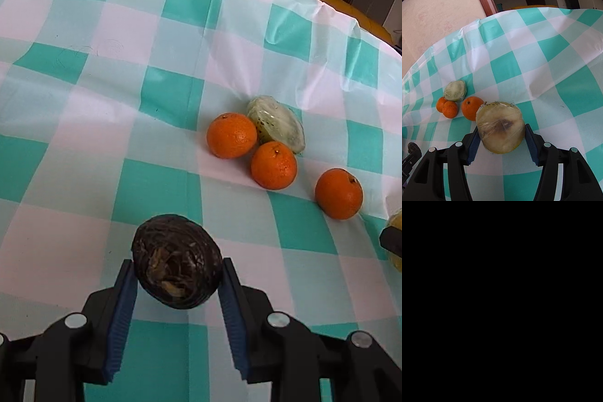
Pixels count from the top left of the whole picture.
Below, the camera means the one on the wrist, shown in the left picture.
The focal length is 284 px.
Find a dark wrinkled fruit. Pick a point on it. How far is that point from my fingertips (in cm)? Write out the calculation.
Where the fingertips would meet: at (178, 272), depth ≈ 13.1 cm
Dark wrinkled fruit: at (176, 261), depth ≈ 10.7 cm
Forward = object depth − fingertip depth = 10.7 − 13.1 = -2.4 cm
Right of the fingertips ≈ -0.1 cm
Down from the fingertips ≈ -1.0 cm
Distance = √(forward² + right² + down²) = √((-2.4)² + (-0.1)² + (-1.0)²) = 2.6 cm
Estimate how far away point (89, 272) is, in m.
0.138
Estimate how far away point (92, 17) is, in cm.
22.4
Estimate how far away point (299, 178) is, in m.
0.249
